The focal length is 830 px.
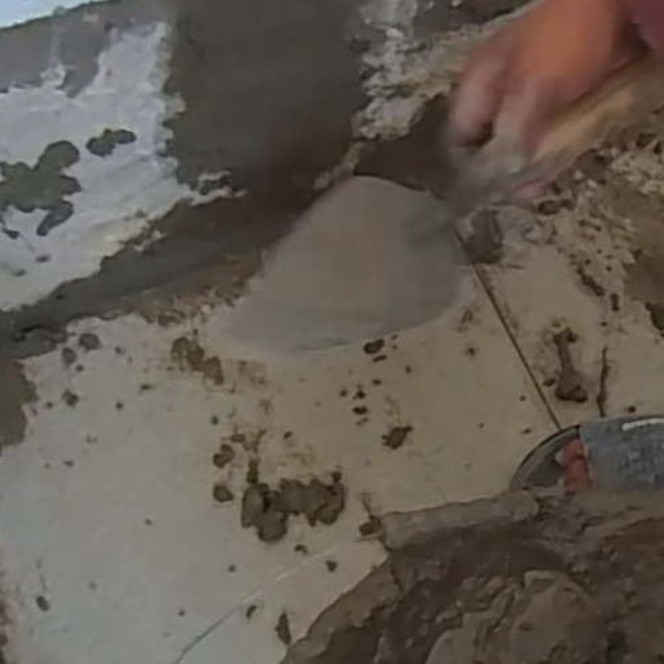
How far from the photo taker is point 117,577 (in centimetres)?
56.9

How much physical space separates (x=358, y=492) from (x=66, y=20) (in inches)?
12.92

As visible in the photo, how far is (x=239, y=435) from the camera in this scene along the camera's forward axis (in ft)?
1.973

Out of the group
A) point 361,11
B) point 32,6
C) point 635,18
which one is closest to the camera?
point 635,18

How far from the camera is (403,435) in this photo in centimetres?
58.4

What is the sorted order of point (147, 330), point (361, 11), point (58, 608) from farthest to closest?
point (147, 330) → point (58, 608) → point (361, 11)

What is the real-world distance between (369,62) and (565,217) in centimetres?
20.4

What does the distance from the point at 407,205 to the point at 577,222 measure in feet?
0.717

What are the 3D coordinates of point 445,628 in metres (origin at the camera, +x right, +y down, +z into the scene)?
(0.058, 0.152, 0.415)

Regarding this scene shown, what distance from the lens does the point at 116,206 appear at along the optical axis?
575 millimetres

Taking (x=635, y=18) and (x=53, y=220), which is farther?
(x=53, y=220)

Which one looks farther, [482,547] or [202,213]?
[202,213]

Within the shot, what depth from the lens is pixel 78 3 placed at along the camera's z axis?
0.445m

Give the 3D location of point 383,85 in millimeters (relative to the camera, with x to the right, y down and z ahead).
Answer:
(35, -162, 563)

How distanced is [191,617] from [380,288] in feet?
0.834

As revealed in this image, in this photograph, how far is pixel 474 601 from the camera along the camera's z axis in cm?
41.6

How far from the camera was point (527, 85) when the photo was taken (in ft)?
1.273

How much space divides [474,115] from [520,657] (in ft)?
0.922

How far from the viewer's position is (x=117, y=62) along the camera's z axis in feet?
1.579

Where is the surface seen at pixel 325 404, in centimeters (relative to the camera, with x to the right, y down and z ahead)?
(-0.4, 5.3, 60.2)

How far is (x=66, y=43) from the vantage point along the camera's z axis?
1.517 feet

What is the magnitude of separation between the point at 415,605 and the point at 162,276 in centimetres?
34.3

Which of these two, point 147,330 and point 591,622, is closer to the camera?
point 591,622
